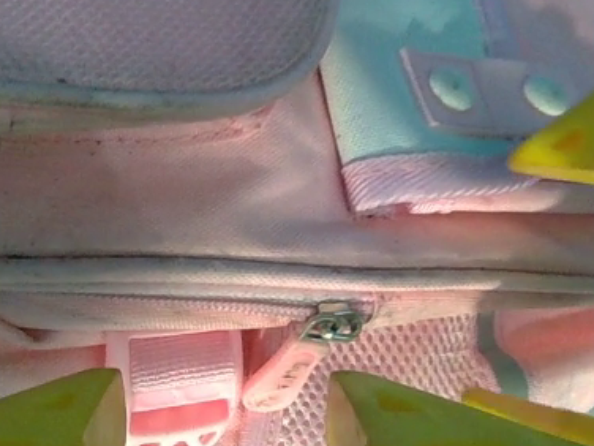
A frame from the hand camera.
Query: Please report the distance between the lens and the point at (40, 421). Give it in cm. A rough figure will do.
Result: ~7 centimetres
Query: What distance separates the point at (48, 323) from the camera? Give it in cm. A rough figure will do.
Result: ~13 centimetres
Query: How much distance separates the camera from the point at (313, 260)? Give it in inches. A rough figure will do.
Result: ~5 inches
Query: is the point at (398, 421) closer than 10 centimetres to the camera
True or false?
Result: true
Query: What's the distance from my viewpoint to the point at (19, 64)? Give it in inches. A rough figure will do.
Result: ~4 inches
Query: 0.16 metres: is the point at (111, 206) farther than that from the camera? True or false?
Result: false
